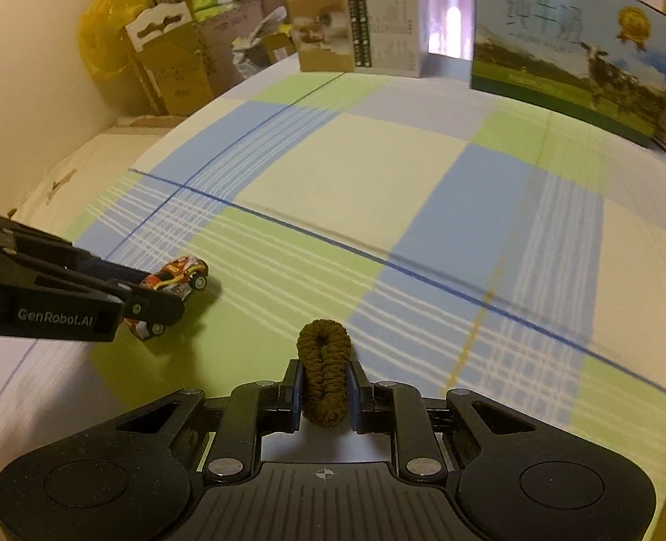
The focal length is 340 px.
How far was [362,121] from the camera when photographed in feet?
1.09

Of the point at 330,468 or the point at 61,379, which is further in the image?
the point at 61,379

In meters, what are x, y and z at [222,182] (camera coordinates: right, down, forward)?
(-0.103, -0.083, 0.297)

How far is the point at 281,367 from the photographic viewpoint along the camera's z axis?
18.0cm

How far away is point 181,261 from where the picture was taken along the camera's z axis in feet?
0.66

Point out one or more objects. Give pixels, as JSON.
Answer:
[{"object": "brown braided hair tie", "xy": [322, 369]}]

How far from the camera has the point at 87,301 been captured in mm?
100

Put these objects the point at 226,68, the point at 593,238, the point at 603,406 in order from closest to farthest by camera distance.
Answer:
the point at 603,406
the point at 593,238
the point at 226,68

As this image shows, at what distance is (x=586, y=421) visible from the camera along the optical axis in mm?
133

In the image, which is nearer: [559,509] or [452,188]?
[559,509]

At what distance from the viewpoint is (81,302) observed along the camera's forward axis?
0.320ft

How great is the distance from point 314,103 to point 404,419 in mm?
386

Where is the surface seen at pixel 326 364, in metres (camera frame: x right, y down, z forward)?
(-0.003, 0.039, 0.138)

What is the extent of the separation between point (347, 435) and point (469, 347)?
0.08 meters

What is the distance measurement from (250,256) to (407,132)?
0.20 metres

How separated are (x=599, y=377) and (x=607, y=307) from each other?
0.176ft

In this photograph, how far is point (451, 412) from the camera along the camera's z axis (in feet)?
0.27

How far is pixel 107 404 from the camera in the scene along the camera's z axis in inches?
6.66
